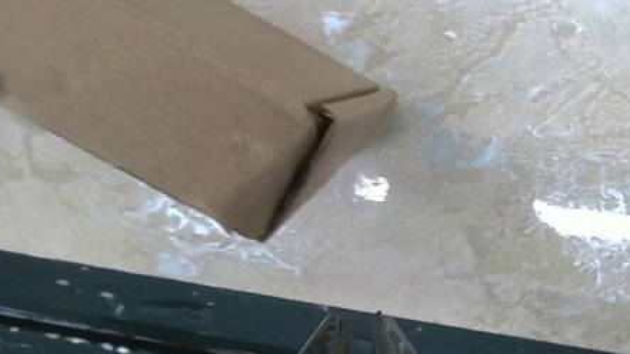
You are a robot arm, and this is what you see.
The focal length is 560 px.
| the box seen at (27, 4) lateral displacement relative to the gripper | 57mm to the left |
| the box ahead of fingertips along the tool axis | 14mm |
